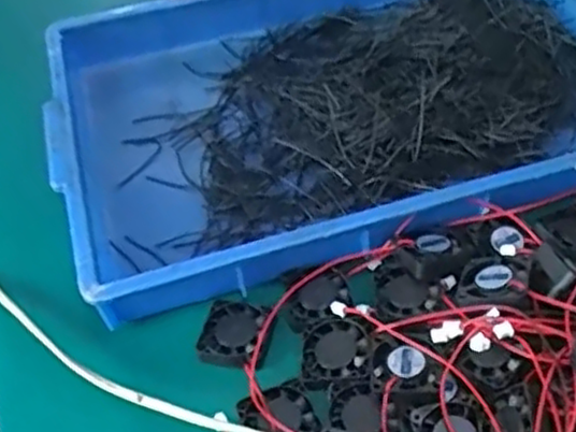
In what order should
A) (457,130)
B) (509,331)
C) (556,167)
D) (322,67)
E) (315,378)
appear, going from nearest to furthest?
(509,331) < (315,378) < (556,167) < (457,130) < (322,67)

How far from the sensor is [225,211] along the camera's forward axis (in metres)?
0.525

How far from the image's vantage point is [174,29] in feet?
2.210

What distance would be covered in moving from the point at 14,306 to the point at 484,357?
29.2 cm

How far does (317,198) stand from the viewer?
1.750ft

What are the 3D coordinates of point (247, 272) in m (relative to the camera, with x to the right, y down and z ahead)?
(-0.024, 0.034, 0.467)

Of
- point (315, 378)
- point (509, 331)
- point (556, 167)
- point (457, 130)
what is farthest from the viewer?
point (457, 130)

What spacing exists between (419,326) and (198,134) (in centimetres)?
24.6

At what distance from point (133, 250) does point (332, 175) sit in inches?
5.71

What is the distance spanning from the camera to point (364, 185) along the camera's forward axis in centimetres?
52.7

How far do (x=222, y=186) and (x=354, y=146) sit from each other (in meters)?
0.097

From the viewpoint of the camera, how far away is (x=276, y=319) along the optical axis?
0.463 metres

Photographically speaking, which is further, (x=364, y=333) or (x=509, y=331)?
(x=364, y=333)

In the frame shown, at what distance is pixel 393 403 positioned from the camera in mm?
410

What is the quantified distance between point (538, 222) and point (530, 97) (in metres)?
0.118

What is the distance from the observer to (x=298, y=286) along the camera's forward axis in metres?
0.478

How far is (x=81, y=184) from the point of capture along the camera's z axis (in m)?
0.529

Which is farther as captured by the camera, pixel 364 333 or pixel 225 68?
pixel 225 68

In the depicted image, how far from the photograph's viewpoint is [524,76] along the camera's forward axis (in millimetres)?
559

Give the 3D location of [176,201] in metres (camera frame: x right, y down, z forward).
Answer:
(-0.077, -0.010, 0.541)

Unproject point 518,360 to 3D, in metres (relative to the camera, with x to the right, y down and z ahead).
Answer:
(0.122, 0.077, 0.398)

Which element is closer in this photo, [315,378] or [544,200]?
[315,378]

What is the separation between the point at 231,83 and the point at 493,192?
24.6 centimetres
